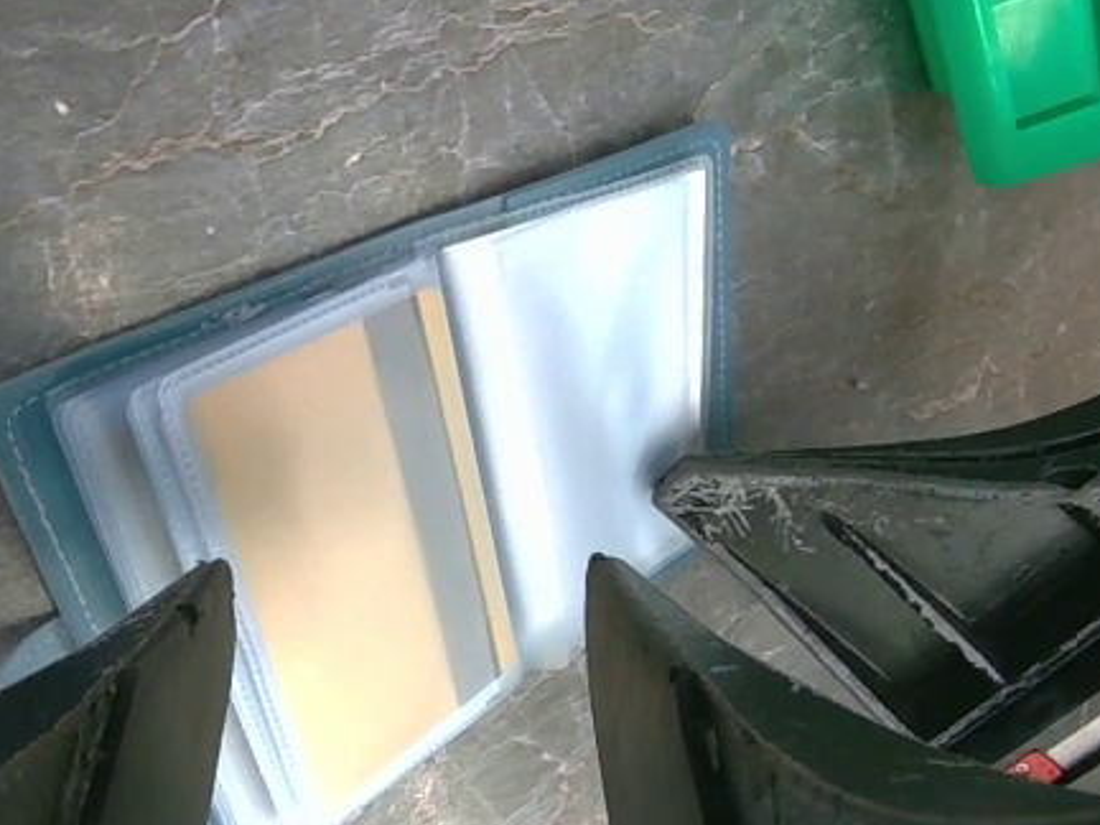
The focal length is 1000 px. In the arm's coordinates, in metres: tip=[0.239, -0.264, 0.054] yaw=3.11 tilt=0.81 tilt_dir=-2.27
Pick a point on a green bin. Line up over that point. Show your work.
Green bin: at (1070, 39)
Where the gripper would land: (307, 534)
Gap right in the picture: about 0.170 m
Gap up in the picture: about 0.090 m
Picture right, in the arm's axes = (cos(yaw), sin(yaw)) = (cos(3.11), sin(3.11)) = (-1.000, 0.032)
Picture up, in the arm's axes = (-sin(yaw), cos(yaw)) = (-0.032, -1.000)
Move = gap right * picture right + gap up * picture up = 0.170 * (-1.000, 0.032) + 0.090 * (-0.032, -1.000) = (-0.173, -0.085) m
Goal = tip + move = (0.239, -0.264) + (-0.173, -0.085) = (0.066, -0.349) m
Length of the move = sqrt((-0.173)^2 + (-0.085)^2) = 0.193 m
Lined up already (within 0.02 m)? 0.193 >= 0.02, so no
